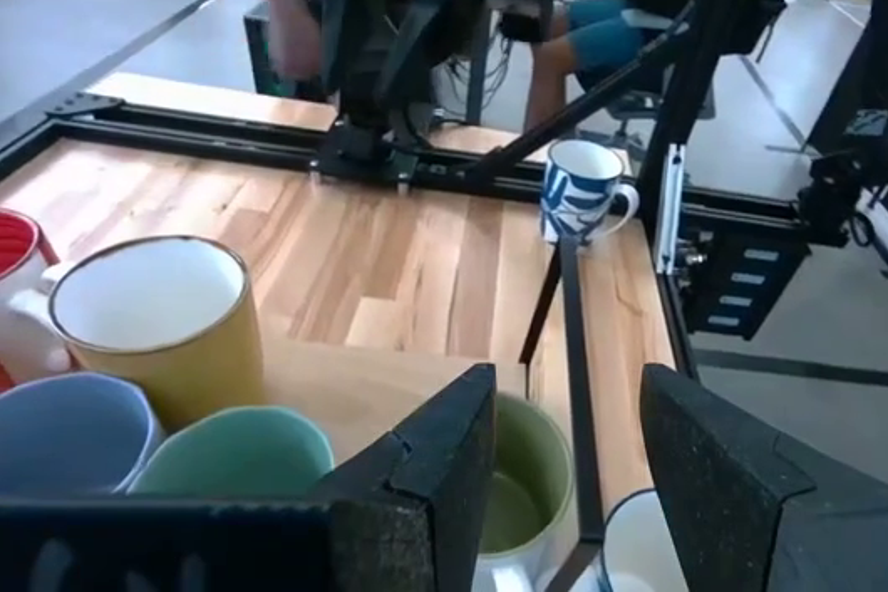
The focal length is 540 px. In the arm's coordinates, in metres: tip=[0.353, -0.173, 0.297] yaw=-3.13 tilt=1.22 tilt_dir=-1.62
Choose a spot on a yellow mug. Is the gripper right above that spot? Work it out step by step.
Yellow mug: pixel (148, 307)
Spot straight below the gripper: below the image
Offset right in the image ≈ -0.206 m
Offset up in the image ≈ 0.158 m
Image right, in the arm's axes = (cos(yaw), sin(yaw)) = (cos(-3.13), sin(-3.13)) = (-1.000, -0.012)
Image up, in the arm's axes = (-sin(yaw), cos(yaw)) = (0.012, -1.000)
Move = offset right × image right + offset up × image up = -0.206 × (-1.000, -0.012) + 0.158 × (0.012, -1.000) = (0.208, -0.156) m
Goal = tip + move = (0.353, -0.173) + (0.208, -0.156) = (0.561, -0.329) m
Length of the move = √(0.208² + (-0.156)²) = 0.260 m
Lined up (within 0.02 m)? 0.260 ≥ 0.02, so no
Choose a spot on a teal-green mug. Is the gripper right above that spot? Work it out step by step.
Teal-green mug: pixel (252, 451)
Spot straight below the gripper: below the image
Offset right in the image ≈ -0.130 m
Offset up in the image ≈ 0.095 m
Image right, in the arm's axes = (cos(yaw), sin(yaw)) = (cos(-3.13), sin(-3.13)) = (-1.000, -0.012)
Image up, in the arm's axes = (-sin(yaw), cos(yaw)) = (0.012, -1.000)
Move = offset right × image right + offset up × image up = -0.130 × (-1.000, -0.012) + 0.095 × (0.012, -1.000) = (0.131, -0.093) m
Goal = tip + move = (0.353, -0.173) + (0.131, -0.093) = (0.484, -0.266) m
Length of the move = √(0.131² + (-0.093)²) = 0.161 m
Lined up (within 0.02 m)? 0.161 ≥ 0.02, so no
